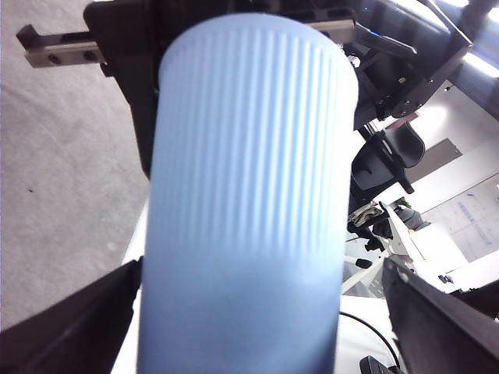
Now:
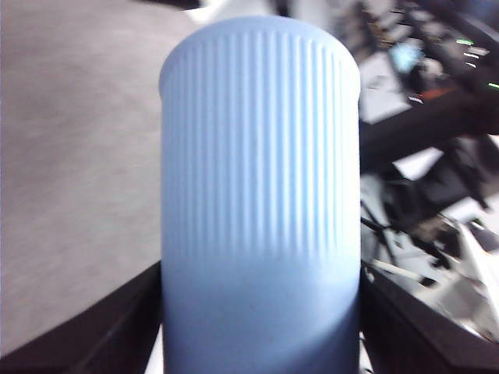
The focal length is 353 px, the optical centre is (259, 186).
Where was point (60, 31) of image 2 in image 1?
out of view
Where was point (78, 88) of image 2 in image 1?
out of view
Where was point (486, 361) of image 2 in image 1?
on the gripper
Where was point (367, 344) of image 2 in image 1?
on the gripper
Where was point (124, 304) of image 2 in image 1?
on the gripper
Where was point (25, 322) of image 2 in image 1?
out of view
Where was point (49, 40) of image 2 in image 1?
out of view
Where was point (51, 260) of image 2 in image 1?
out of view
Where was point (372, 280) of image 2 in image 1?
on the gripper
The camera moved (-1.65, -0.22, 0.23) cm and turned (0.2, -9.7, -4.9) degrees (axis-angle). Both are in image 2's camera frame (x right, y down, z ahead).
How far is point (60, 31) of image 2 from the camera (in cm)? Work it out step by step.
In image 1: out of view, so can't triangulate
Estimated depth: about 45.9 cm
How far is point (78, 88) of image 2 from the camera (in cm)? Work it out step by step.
In image 1: out of view, so can't triangulate
Estimated depth: about 43.4 cm
